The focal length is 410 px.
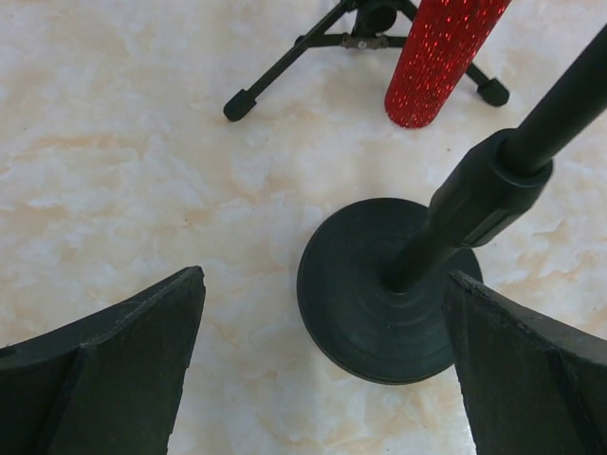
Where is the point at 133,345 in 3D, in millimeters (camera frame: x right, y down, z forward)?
(-40, 28, 97)

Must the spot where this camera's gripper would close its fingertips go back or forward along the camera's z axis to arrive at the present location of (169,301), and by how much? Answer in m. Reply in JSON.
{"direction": "back", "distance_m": 0.031}

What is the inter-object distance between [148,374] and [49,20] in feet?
1.04

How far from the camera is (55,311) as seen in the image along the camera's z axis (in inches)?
9.21

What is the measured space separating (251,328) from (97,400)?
0.15 m

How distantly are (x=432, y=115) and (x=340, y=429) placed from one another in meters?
0.20

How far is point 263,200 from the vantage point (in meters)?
0.26

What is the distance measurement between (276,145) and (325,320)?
123 millimetres

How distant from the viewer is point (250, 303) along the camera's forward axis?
0.786ft

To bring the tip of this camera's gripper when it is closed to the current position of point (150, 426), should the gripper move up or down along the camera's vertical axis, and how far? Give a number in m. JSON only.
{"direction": "down", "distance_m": 0.032}

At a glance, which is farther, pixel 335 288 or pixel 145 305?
pixel 335 288

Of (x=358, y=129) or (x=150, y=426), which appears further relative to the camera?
(x=358, y=129)

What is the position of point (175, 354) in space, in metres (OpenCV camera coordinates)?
(-0.038, 0.038, 0.123)

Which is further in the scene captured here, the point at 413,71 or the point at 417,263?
the point at 413,71

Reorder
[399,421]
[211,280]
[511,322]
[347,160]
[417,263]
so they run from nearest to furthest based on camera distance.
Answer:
[511,322] < [417,263] < [399,421] < [211,280] < [347,160]

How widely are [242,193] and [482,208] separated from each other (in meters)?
0.17

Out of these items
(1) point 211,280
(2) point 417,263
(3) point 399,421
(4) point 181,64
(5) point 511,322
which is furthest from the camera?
(4) point 181,64

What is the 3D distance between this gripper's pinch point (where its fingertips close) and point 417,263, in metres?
0.06

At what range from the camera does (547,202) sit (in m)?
0.27

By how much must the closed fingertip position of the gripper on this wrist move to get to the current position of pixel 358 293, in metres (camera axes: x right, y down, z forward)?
(0.025, 0.017, 0.079)

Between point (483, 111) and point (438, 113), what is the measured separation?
0.03 m

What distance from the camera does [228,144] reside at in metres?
0.28

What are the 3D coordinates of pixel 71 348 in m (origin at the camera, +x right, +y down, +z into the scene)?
(-0.044, 0.023, 0.079)

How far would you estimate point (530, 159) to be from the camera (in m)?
0.10

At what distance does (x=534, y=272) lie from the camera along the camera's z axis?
253 mm

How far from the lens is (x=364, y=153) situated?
0.28 metres

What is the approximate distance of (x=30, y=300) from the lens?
9.27 inches
